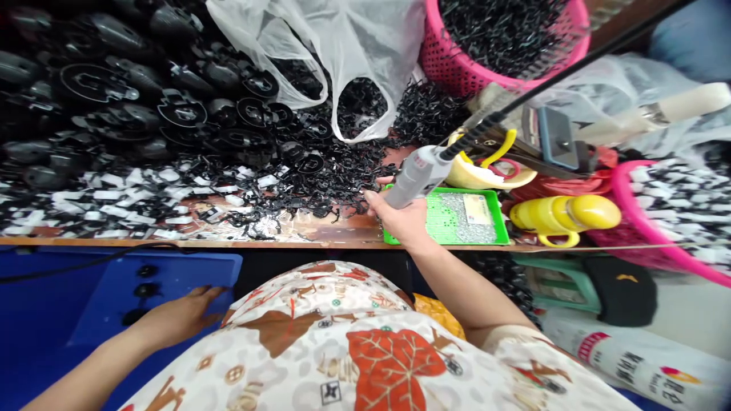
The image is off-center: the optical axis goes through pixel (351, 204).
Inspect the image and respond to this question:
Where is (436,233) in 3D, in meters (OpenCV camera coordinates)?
(0.171, 0.079, 0.363)

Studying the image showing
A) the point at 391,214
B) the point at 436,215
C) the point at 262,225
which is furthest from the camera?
the point at 436,215

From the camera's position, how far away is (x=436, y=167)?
0.15 meters

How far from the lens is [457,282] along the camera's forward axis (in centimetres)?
24.0

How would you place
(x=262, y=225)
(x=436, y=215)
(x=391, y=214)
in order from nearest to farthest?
(x=391, y=214) < (x=262, y=225) < (x=436, y=215)

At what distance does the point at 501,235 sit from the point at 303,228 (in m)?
0.40

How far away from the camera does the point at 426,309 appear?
0.51 m

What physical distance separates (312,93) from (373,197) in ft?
1.01

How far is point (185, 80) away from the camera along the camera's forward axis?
0.791 feet

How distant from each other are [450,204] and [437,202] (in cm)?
2.8

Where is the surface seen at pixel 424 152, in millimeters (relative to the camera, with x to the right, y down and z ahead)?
(62, -59, 153)

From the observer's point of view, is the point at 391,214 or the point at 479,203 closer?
the point at 391,214

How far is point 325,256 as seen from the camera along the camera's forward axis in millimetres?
503

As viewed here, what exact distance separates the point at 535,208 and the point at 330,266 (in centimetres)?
43.7

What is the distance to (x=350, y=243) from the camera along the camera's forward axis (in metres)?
0.34

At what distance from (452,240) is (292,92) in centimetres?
46.7

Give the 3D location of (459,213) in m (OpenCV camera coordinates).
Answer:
(0.229, 0.027, 0.384)

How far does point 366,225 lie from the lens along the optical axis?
35.7 centimetres

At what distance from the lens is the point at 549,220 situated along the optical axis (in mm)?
348

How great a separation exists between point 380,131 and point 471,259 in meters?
0.84

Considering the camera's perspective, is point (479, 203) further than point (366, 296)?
Yes

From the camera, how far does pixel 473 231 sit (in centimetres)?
37.2
